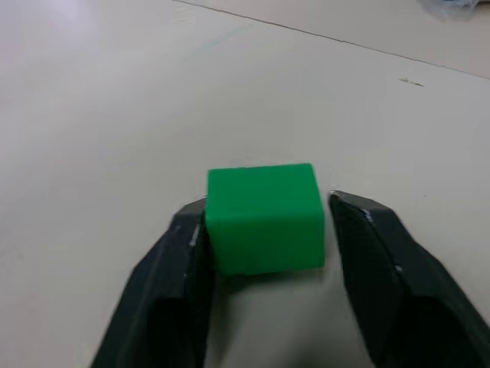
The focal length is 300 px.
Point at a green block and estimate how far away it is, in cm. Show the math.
Position in the image: (264, 217)
Edge pixels: (206, 224), (324, 216)
Size in pixels = √((324 − 206)² + (224 − 216)²) = 118 px
True size ≈ 3.0 cm
Distance = focal length × true size ÷ size in pixels = 300 × 3.0 ÷ 118 = 7.6 cm
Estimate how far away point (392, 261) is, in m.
0.061
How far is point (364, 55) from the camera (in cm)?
16.3
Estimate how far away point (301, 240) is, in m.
0.078
